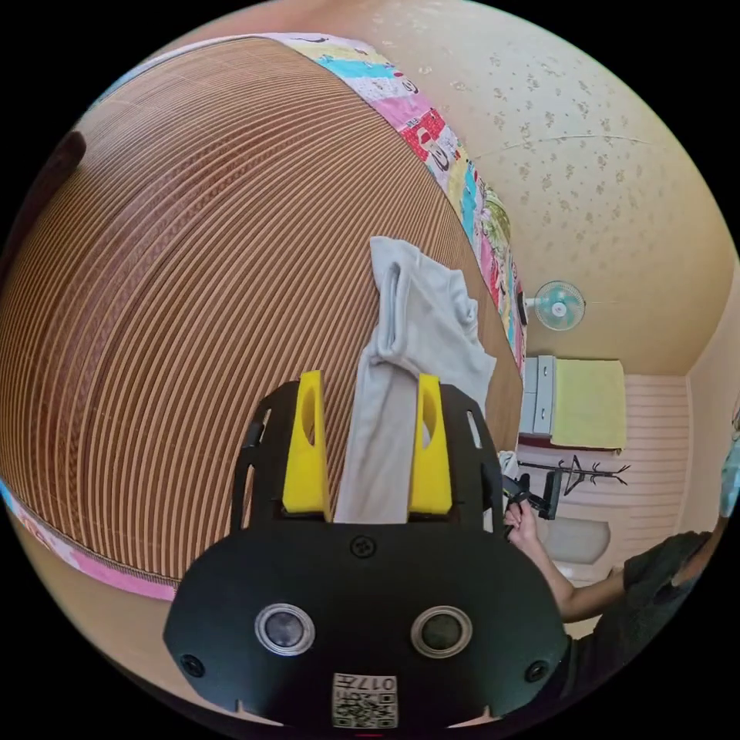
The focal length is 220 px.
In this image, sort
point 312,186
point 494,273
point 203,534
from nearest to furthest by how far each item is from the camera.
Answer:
1. point 203,534
2. point 312,186
3. point 494,273

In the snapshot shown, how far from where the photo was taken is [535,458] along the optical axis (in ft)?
7.273

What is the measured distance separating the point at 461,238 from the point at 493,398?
60.9 centimetres

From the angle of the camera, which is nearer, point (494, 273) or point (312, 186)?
point (312, 186)

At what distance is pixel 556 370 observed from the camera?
2.172 m

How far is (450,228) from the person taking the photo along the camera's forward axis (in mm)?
540

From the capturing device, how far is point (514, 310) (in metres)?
1.293

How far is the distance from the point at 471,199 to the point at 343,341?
1.047 meters

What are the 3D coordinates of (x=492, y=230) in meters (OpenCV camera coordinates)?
(0.645, -0.784, 0.909)

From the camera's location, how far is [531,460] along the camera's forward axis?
2.239 metres

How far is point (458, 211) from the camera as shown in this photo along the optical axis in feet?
1.982

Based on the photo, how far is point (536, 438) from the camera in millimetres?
2139

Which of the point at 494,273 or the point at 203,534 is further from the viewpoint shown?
the point at 494,273

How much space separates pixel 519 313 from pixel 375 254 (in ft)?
5.371

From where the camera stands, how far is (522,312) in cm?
145.3

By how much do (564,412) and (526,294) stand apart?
1491mm

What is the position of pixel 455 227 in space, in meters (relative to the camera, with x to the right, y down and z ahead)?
(0.268, -0.476, 0.571)

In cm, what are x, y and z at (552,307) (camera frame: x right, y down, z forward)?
(138.7, -53.5, 128.2)

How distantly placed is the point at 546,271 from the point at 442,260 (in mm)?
1653

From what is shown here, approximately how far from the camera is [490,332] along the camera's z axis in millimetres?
774

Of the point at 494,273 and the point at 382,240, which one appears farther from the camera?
the point at 494,273

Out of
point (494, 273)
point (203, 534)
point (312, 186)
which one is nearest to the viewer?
point (203, 534)

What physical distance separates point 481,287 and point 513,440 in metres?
1.043
